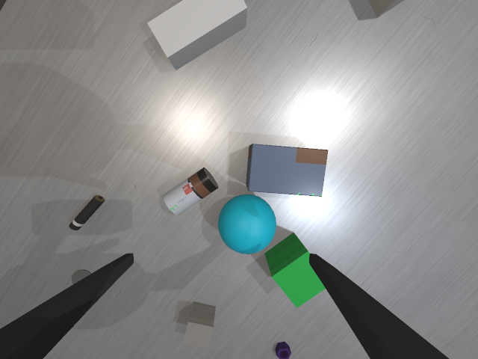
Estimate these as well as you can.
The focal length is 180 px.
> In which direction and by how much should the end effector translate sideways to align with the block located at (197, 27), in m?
left: 0.025 m
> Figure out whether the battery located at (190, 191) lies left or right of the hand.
left
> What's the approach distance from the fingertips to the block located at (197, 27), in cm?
6.9 cm
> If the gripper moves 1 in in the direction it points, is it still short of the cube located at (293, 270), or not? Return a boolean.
true
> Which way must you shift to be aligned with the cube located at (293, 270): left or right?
right
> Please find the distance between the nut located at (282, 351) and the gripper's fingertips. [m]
0.220 m
